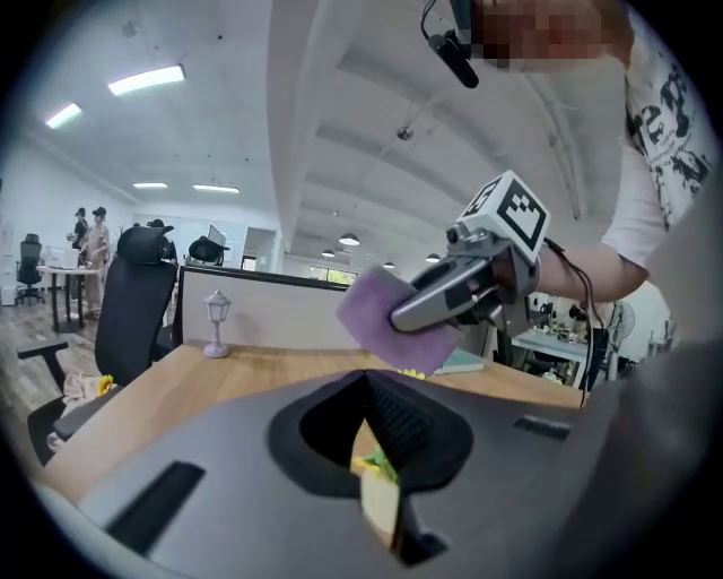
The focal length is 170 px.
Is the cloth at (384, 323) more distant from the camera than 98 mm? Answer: yes
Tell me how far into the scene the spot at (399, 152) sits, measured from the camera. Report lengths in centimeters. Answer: 272.0
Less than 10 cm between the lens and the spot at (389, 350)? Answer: no
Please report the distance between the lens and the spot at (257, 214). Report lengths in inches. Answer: 163.9
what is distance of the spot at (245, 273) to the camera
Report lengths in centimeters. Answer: 52.7
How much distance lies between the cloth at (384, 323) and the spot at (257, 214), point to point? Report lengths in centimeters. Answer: 545.1
